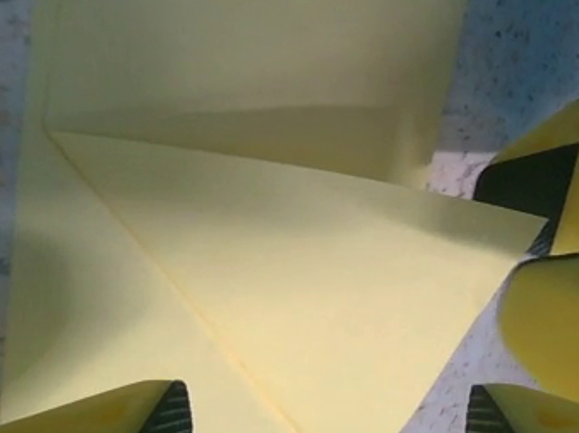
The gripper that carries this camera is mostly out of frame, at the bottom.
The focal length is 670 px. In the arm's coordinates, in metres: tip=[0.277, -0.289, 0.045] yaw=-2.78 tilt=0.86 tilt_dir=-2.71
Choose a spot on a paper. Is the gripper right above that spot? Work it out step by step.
Paper: pixel (218, 38)
Spot straight below the gripper: (177, 317)
Offset right in the image: about 0.013 m
Offset up in the image: about 0.046 m
Image right, in the arm's axes = (cos(yaw), sin(yaw)) = (cos(-2.78), sin(-2.78)) = (-0.935, -0.354)
Image up, in the arm's axes = (-sin(yaw), cos(yaw)) = (0.354, -0.935)
Move = offset right * image right + offset up * image up = 0.013 * (-0.935, -0.354) + 0.046 * (0.354, -0.935) = (0.004, -0.048) m
Goal = tip + move = (0.277, -0.289) + (0.004, -0.048) = (0.281, -0.337) m
Distance to move = sqrt(0.004^2 + (-0.048)^2) = 0.048 m
Lined up (within 0.02 m)? 0.048 >= 0.02, so no
